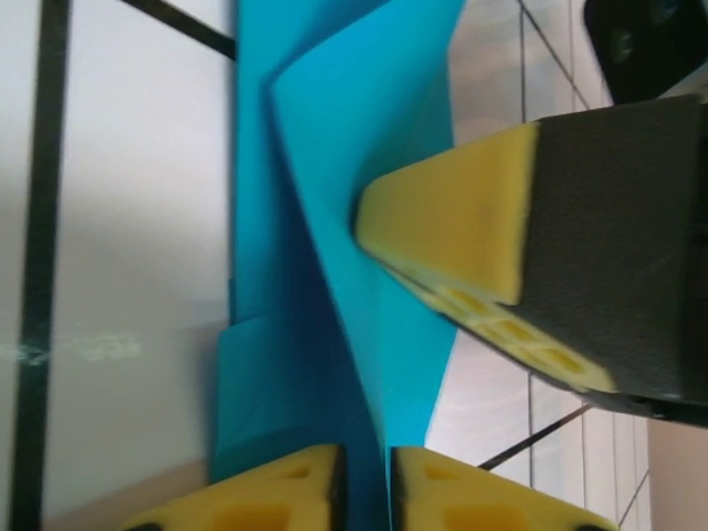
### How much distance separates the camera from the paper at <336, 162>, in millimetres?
111 mm

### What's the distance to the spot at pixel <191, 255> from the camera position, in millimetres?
86 mm

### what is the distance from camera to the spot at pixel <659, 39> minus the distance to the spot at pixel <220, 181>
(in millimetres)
45 mm

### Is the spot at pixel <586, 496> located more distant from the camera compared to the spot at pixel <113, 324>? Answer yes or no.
Yes

